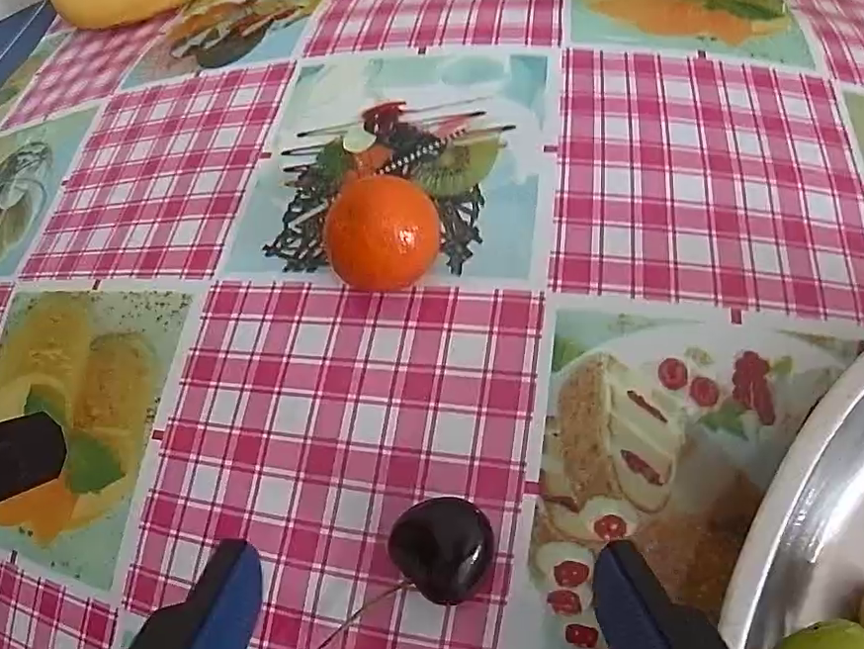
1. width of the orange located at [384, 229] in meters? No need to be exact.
0.04 meters
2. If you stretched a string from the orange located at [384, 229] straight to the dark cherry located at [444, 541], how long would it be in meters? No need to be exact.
0.09 meters
